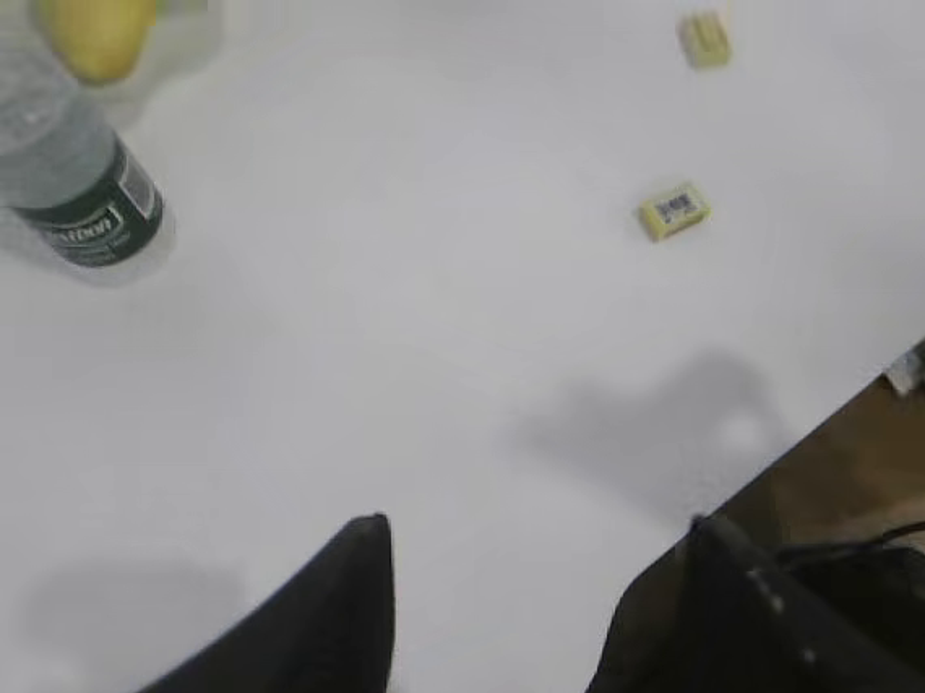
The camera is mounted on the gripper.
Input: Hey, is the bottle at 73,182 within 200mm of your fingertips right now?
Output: nope
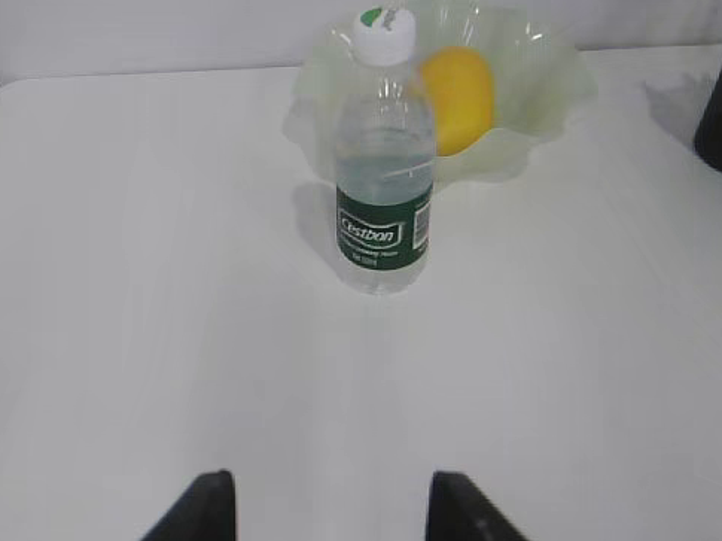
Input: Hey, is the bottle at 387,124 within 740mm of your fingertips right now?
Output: yep
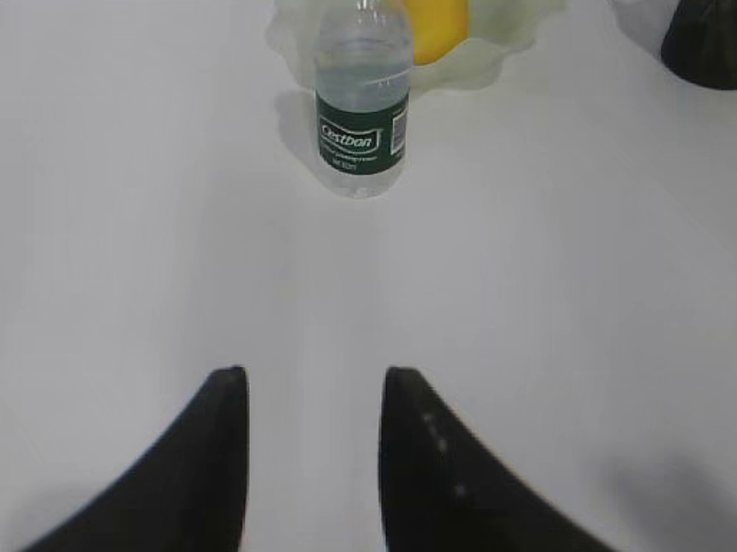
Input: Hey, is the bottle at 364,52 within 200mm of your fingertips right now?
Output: nope
